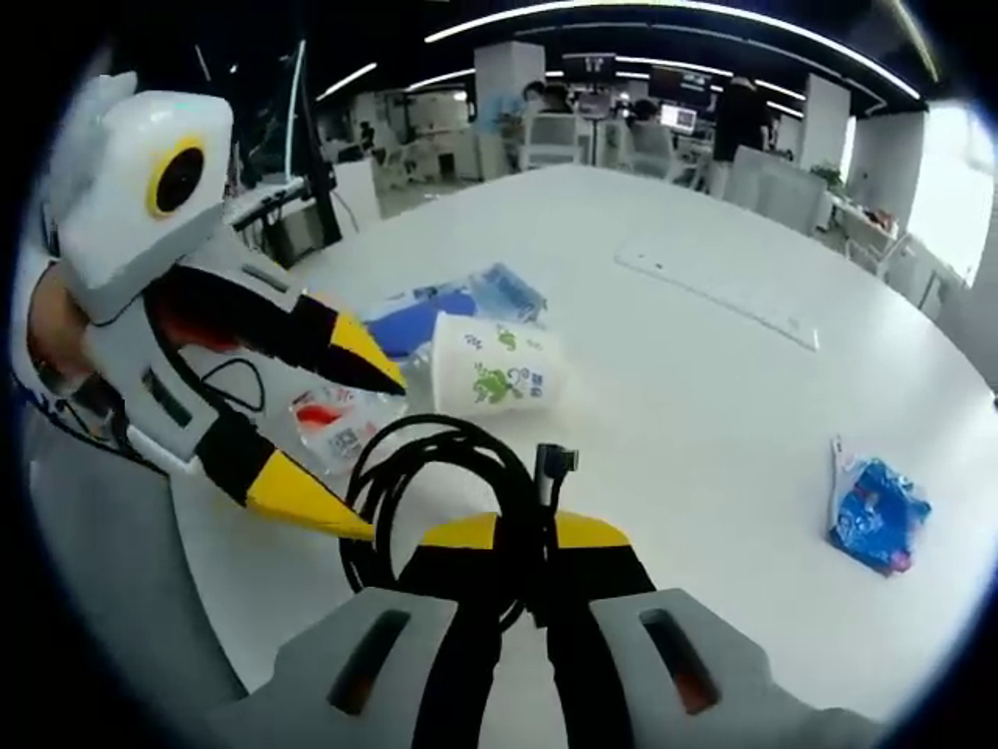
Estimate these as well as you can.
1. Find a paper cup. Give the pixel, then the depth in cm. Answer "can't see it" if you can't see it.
[496, 367], 19.9 cm
